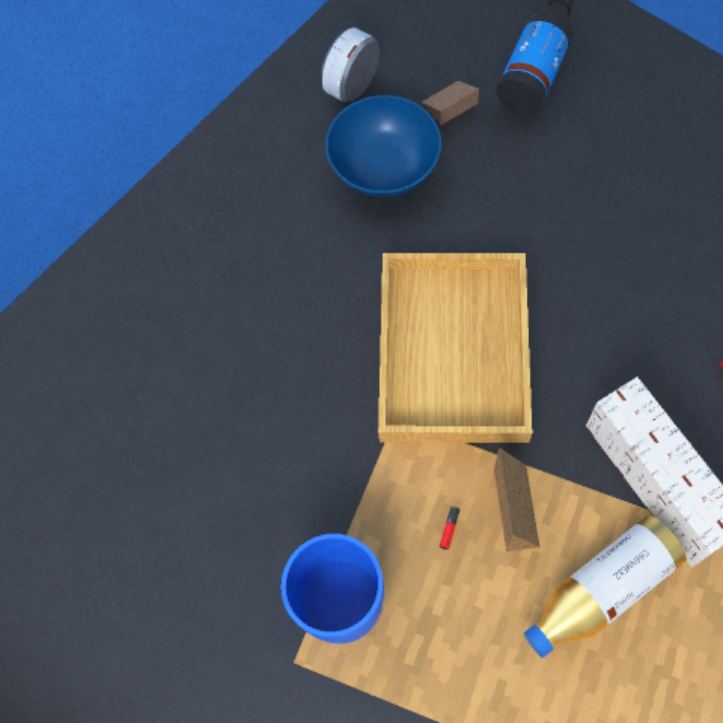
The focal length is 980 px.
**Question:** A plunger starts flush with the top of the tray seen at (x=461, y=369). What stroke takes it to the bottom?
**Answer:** approx. 3 cm

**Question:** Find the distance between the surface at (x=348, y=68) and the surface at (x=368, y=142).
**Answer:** approx. 9 cm

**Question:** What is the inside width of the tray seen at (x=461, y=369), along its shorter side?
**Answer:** approx. 15 cm

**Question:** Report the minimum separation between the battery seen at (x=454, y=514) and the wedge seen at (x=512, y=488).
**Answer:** approx. 4 cm

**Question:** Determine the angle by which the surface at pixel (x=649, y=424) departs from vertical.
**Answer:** approx. 90°

